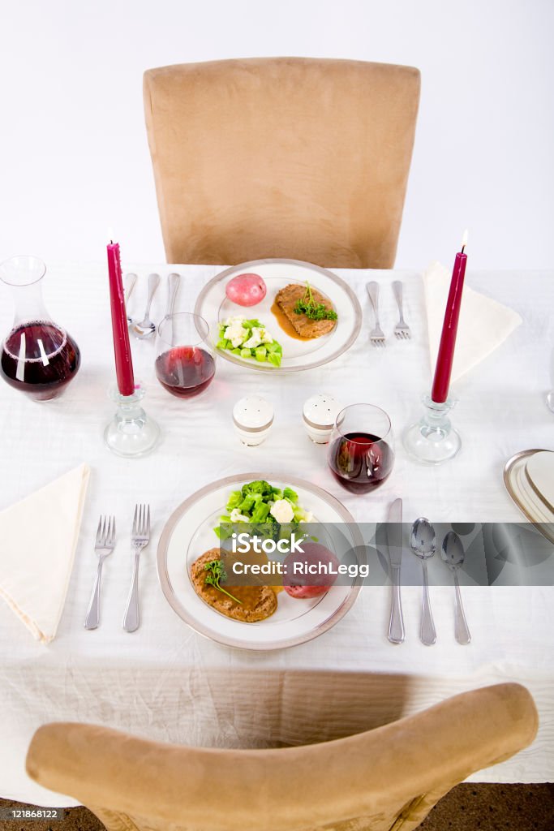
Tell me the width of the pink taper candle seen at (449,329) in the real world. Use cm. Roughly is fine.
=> Around 2 cm.
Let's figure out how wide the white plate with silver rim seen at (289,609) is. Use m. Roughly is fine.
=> Around 0.27 m.
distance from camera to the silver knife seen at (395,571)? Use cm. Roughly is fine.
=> Around 160 cm.
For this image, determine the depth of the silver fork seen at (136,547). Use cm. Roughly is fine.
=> Around 162 cm.
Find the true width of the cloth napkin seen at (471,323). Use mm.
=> Around 167 mm.
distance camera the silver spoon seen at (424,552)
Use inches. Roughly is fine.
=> Around 64 in.
